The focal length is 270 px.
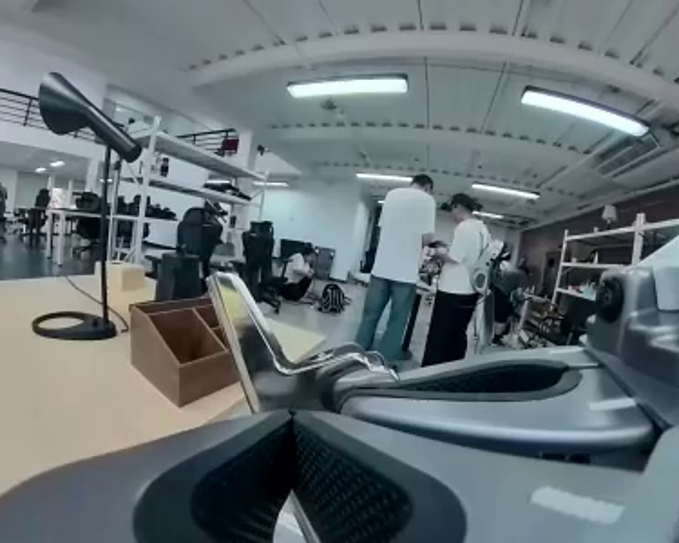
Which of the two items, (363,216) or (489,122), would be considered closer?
(489,122)

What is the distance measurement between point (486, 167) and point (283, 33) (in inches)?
305.29

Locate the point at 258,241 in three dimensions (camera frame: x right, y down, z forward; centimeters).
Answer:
(-169.5, -64.4, 553.7)

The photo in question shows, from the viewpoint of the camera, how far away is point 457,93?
504.2cm

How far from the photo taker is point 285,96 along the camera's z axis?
19.435 ft

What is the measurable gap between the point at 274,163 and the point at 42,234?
8.631m

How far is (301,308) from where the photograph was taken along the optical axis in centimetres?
760.4

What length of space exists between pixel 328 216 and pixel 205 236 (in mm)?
6776

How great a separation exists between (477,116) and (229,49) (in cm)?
550.7

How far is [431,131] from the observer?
7028 mm

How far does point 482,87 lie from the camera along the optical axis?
15.195ft

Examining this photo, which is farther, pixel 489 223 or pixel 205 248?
pixel 489 223

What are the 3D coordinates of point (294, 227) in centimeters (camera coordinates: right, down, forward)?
(-175.7, -177.0, 1061.4)

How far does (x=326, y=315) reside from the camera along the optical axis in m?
7.404

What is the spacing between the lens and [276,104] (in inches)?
248.69

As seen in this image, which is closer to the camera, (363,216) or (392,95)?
(392,95)

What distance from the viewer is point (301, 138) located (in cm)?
790.7

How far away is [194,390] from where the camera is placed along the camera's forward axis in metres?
0.643

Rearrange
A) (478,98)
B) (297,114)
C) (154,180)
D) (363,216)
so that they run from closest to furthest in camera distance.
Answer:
(154,180) → (478,98) → (297,114) → (363,216)

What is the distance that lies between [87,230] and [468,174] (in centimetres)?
1256.8

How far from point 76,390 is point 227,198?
19.726ft

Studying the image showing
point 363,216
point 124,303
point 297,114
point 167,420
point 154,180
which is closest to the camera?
point 167,420

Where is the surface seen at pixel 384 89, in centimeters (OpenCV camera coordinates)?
(85.3, -309.9, 427.4)
